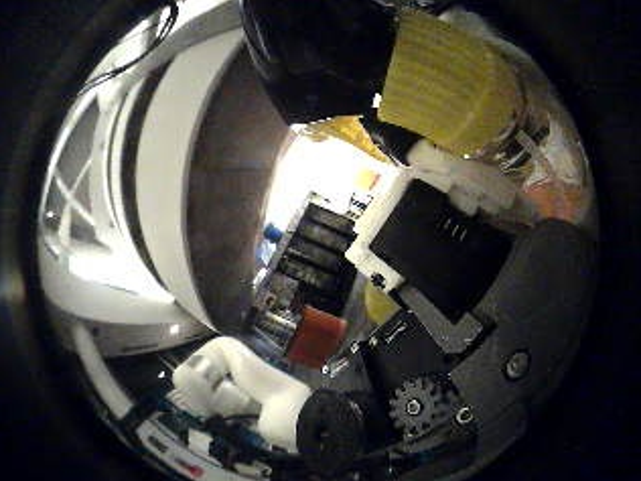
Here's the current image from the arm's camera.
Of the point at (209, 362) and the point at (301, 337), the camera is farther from the point at (301, 337).
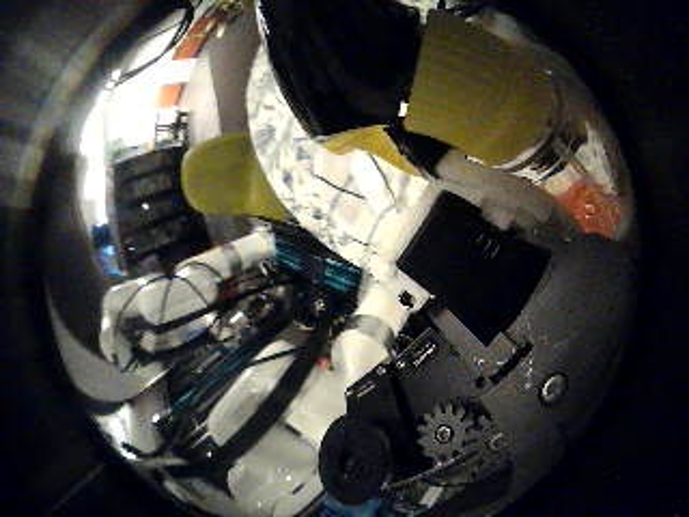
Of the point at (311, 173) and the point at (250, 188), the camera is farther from the point at (250, 188).
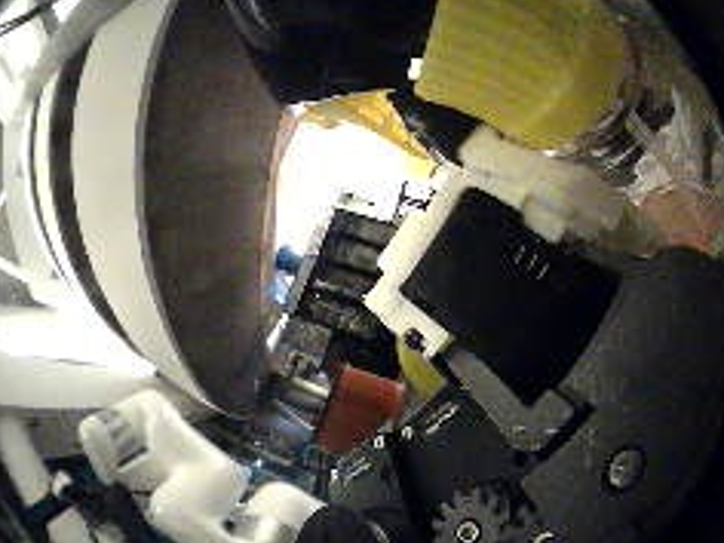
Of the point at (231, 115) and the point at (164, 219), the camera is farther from the point at (231, 115).
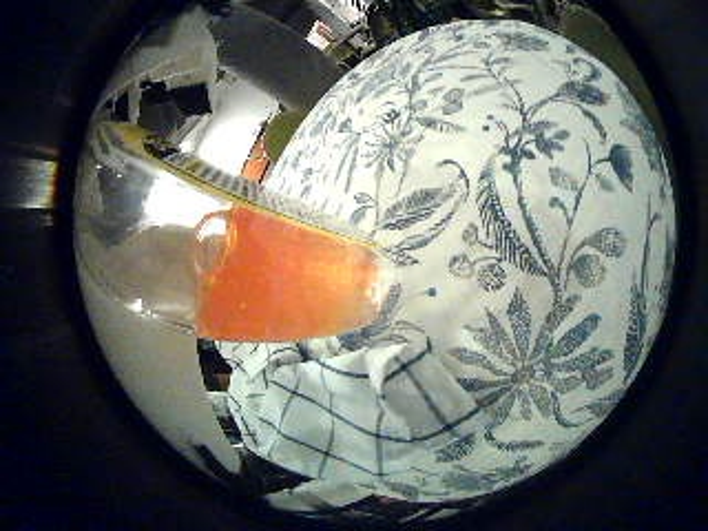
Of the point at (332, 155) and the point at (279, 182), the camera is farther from the point at (279, 182).
